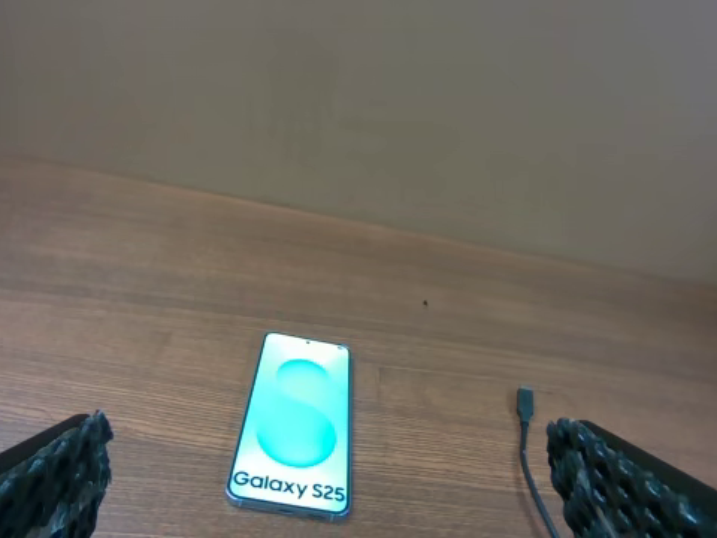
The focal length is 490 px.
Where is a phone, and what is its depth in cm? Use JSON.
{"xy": [289, 477], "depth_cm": 27.6}
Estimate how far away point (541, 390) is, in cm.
40.5
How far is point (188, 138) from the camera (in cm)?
57.7
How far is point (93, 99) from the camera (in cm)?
55.2
